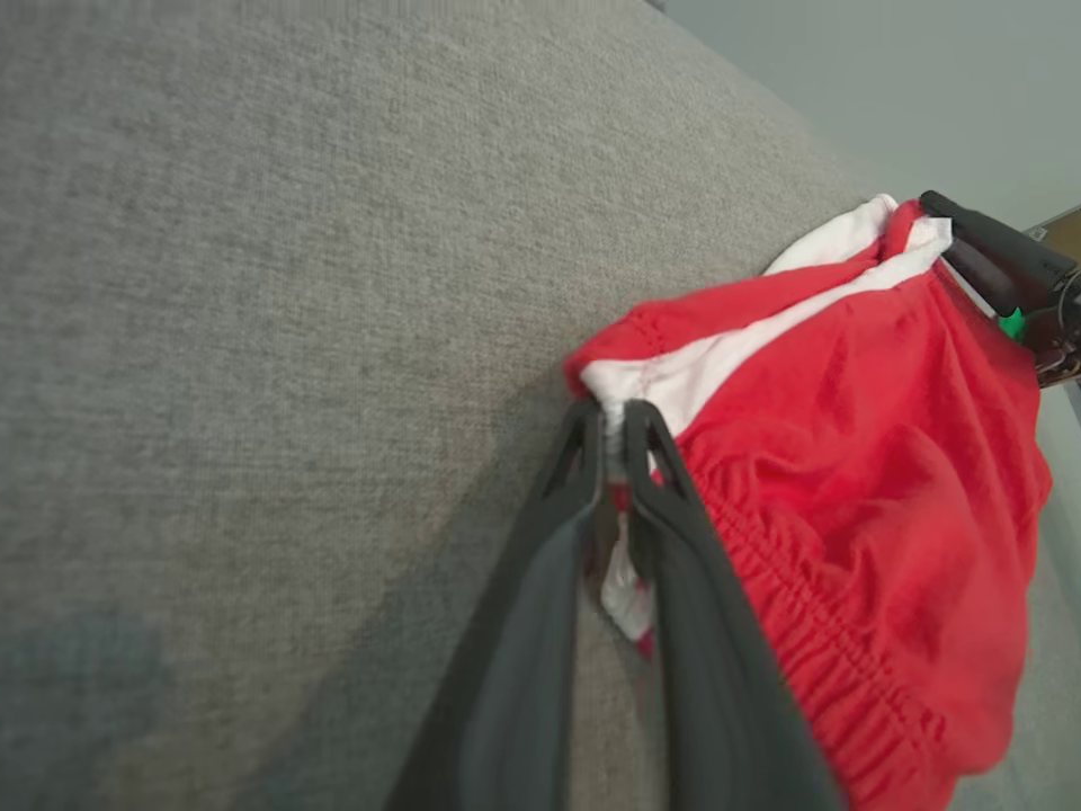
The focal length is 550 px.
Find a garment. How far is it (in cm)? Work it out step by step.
Pixel: (839, 386)
Edge pixels: (744, 281), (1016, 689)
Apparent size = √((1016 - 744)² + (689 - 281)²) = 490 px
Actual size ≈ 15.0 cm
Distance = focal length · actual size / apparent size = 550 · 15.0 / 490 = 16.8 cm
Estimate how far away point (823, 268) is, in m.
0.206
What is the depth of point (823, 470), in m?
0.159
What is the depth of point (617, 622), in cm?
11.0
